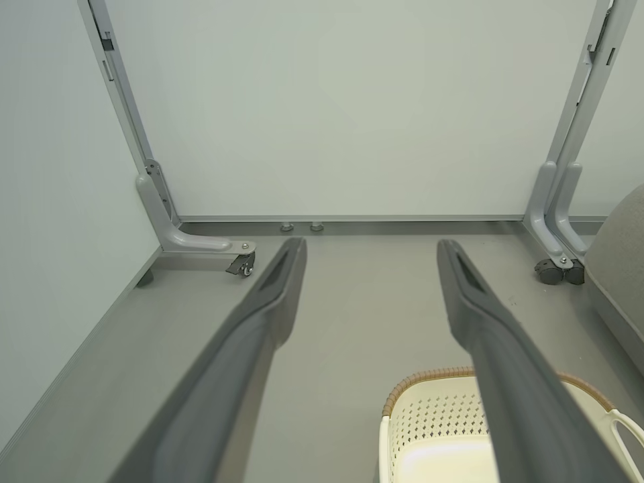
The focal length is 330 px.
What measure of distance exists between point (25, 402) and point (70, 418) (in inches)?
4.79

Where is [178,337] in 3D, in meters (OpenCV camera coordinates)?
(-0.283, 0.191, 0.695)

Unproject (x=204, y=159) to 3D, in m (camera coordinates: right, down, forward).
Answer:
(-0.272, -0.192, 0.799)

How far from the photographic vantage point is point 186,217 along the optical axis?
2.956 feet

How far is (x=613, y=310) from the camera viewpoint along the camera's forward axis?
52.9cm

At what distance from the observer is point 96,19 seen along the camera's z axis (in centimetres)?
62.6

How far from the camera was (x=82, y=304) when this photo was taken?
58.1 centimetres

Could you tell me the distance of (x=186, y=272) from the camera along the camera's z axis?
2.781ft

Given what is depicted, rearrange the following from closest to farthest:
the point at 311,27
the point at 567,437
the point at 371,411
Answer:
the point at 567,437 → the point at 371,411 → the point at 311,27

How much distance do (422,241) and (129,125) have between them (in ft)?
2.44

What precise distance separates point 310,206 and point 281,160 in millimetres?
140

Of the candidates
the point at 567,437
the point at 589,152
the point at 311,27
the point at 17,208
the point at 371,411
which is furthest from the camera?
the point at 589,152

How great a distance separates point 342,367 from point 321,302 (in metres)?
0.16

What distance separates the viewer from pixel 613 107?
64.8 cm

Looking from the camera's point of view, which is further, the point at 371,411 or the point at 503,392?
the point at 371,411

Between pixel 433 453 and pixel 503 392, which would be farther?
pixel 433 453

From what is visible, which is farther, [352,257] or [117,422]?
[352,257]

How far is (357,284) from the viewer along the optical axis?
77.2cm

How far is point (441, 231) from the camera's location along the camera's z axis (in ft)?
3.02

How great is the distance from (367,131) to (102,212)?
54.1 cm

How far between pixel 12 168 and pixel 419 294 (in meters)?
0.72

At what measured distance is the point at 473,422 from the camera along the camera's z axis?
468 mm

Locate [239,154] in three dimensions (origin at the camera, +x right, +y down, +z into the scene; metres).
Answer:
(-0.188, -0.203, 0.784)
